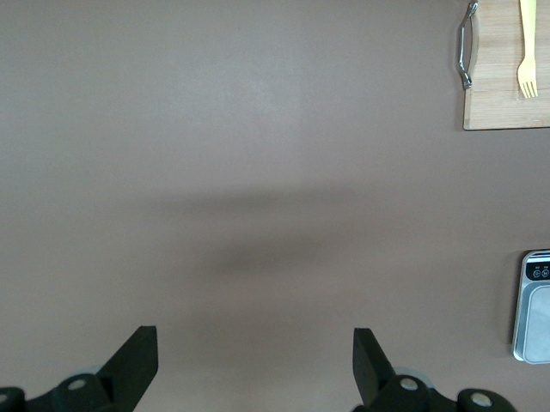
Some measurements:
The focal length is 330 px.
Query: From the camera, how far is the spot at 97,396?
Result: 9.8 centimetres
Query: The spot at 170,74 is how far from the camera?
Result: 46.5 centimetres
Query: Could you work out the distance between the spot at 428,239 and the spot at 170,74?
Result: 46.8 centimetres
Query: quick q: the spot at 428,239 under 110 centimetres from the cam?
Result: yes
